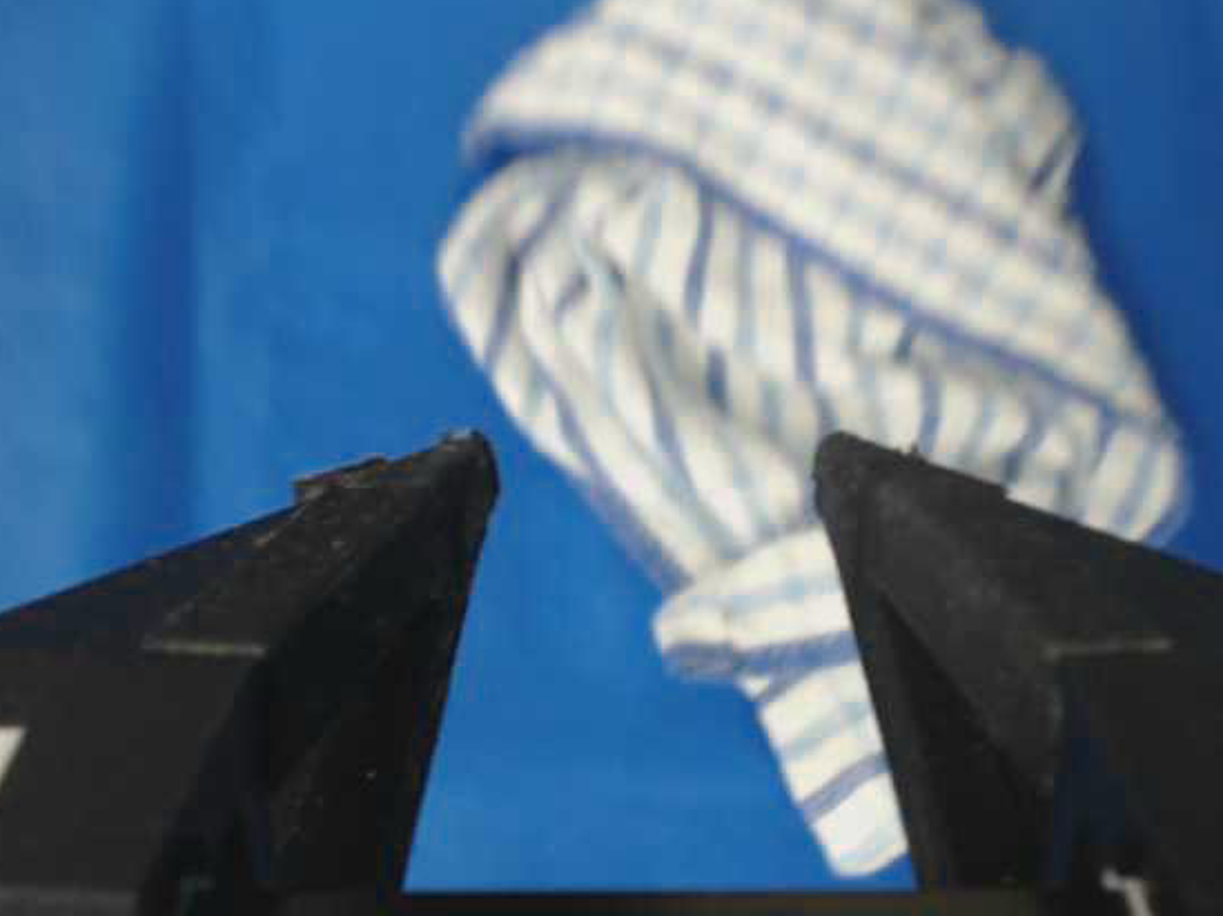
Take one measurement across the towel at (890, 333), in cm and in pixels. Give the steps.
Physical size ≈ 14.1 cm
Opposite edges: (604, 516), (1074, 217)
Size in pixels = √((1074 - 604)² + (516 - 217)²) = 557 px
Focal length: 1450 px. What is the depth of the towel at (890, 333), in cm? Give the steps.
Distance = focal length · physical size / size in pixels = 1450 · 14.1 / 557 = 36.7 cm
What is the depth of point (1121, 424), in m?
0.35
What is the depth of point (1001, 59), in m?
0.38
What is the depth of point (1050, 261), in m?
0.36
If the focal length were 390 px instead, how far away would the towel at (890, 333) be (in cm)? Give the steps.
Distance = focal length · physical size / size in pixels = 390 · 14.1 / 557 = 9.9 cm
